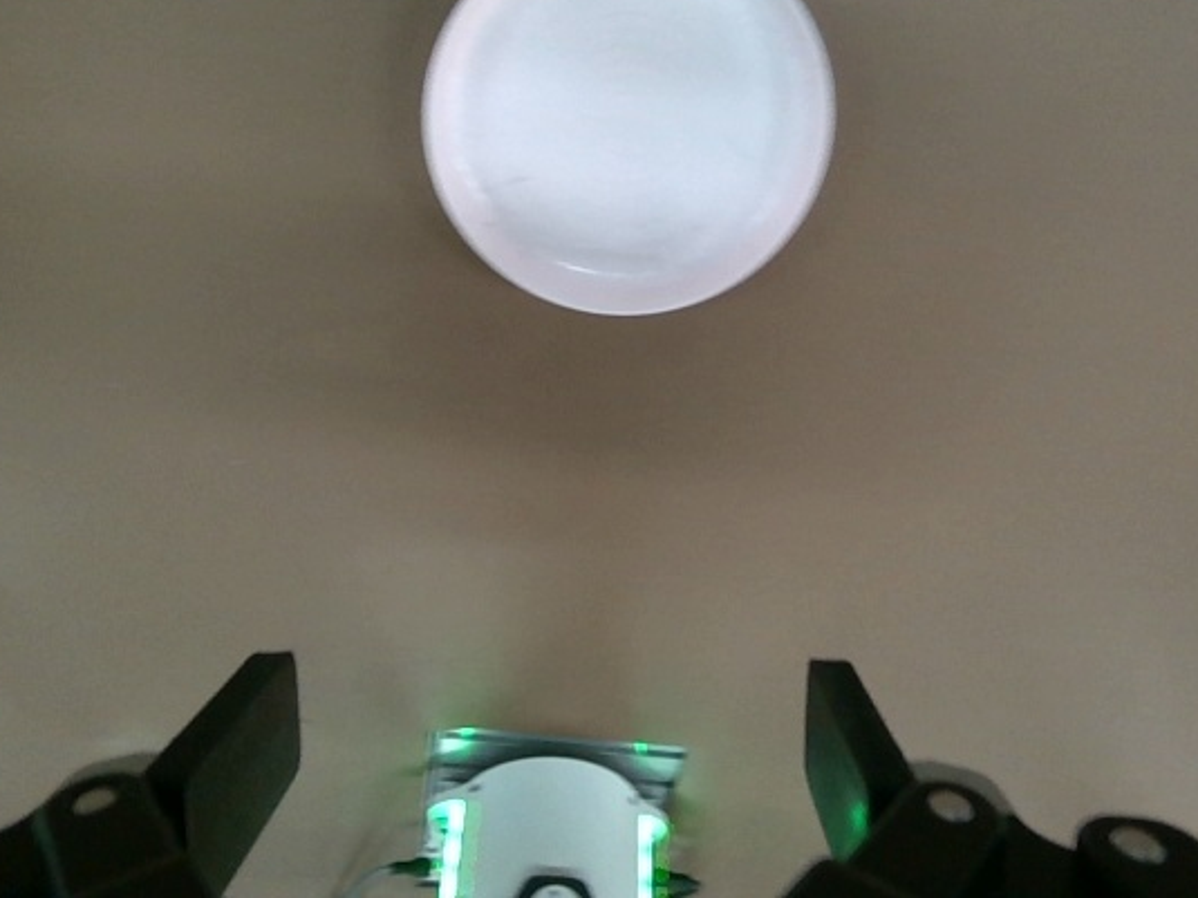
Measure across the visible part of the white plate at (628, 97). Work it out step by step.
Actual span: about 18.5 cm
Edges: (424, 114), (834, 114)
Span in the image = 834 - 424 = 410 px
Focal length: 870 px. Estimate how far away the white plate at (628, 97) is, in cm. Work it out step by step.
Depth = focal length * actual span / span in the image = 870 * 18.5 / 410 = 39.3 cm
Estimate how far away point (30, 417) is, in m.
0.487
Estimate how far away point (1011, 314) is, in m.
0.467
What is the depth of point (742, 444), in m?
0.506
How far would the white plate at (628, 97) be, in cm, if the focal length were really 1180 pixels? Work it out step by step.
Depth = focal length * actual span / span in the image = 1180 * 18.5 / 410 = 53.2 cm
